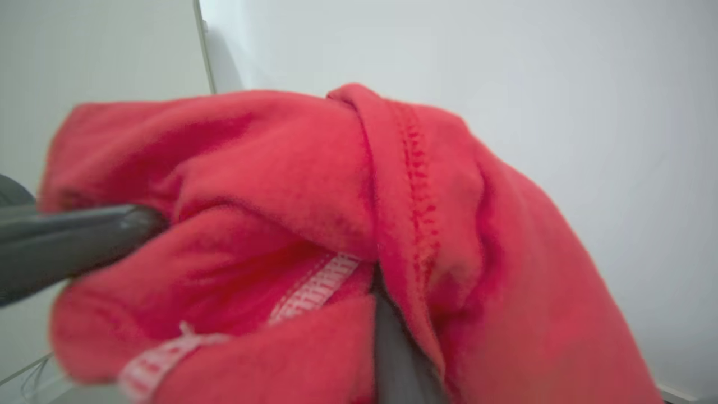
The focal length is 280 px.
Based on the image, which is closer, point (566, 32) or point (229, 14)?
point (566, 32)

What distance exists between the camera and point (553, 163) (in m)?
0.477

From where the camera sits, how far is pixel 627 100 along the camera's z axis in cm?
38.2

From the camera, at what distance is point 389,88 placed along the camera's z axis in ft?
1.983

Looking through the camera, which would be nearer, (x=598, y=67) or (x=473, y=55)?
(x=598, y=67)

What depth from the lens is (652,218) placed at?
0.420 meters

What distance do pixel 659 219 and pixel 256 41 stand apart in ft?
3.302

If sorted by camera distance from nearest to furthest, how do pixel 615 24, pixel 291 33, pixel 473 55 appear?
pixel 615 24 < pixel 473 55 < pixel 291 33

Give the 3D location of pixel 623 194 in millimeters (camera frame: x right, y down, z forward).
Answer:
(441, -46, 432)

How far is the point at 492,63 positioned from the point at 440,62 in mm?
96

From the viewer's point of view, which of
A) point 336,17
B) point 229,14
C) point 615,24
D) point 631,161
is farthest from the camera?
point 229,14

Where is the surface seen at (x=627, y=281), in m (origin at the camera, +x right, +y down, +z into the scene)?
(0.498, 0.107, 0.479)

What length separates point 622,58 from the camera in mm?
366

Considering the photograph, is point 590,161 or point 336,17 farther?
point 336,17

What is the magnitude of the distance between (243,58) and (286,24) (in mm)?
234

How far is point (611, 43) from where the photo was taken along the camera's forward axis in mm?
367

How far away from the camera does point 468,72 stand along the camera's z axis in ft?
1.634

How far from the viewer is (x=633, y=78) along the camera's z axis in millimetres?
369

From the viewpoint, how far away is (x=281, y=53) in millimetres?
746

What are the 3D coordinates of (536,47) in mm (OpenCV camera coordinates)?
(288, -281, 423)

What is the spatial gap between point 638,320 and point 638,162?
12.24 inches

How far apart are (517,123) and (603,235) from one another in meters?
0.254

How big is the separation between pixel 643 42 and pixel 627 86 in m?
0.056
